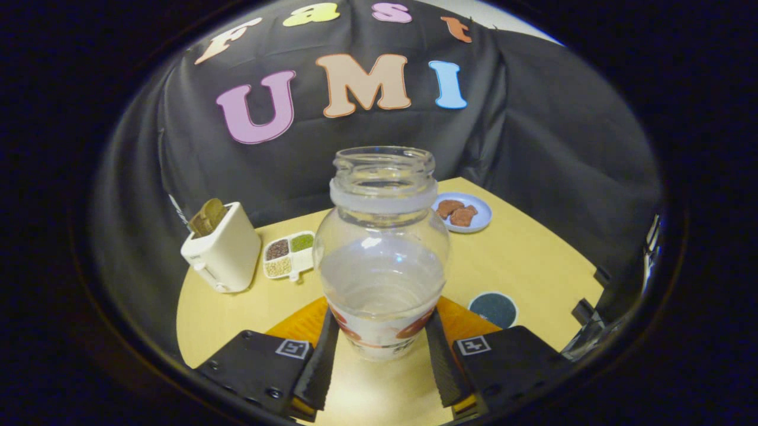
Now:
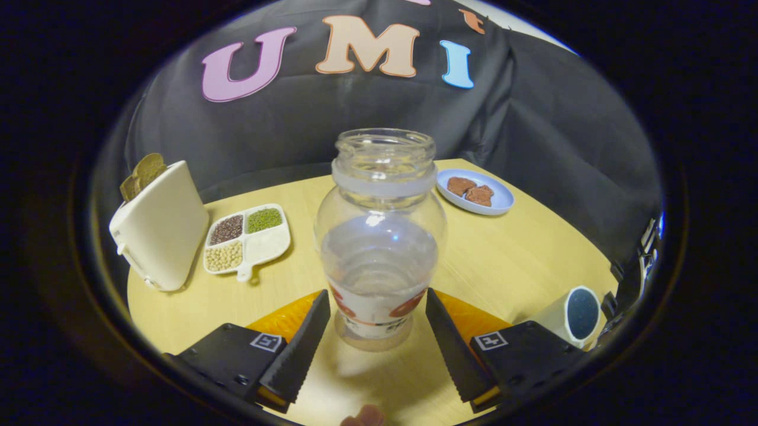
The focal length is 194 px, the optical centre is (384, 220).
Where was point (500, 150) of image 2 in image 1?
[500, 161]
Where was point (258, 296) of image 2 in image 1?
[303, 292]
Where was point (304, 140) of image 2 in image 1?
[325, 174]
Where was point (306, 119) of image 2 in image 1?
[324, 157]
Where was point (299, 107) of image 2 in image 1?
[317, 148]
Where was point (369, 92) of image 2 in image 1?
[372, 128]
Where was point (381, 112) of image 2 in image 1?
[385, 144]
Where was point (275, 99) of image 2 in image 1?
[296, 143]
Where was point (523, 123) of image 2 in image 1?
[520, 133]
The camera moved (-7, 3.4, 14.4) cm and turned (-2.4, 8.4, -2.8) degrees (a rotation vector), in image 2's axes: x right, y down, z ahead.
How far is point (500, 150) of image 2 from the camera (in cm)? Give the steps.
Match in image 1: (500, 161)
Lens distortion: too large to triangulate
Estimated depth ≈ 80.9 cm
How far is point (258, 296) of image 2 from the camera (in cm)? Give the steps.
Match in image 1: (303, 292)
Lens distortion: too large to triangulate
Estimated depth ≈ 17.4 cm
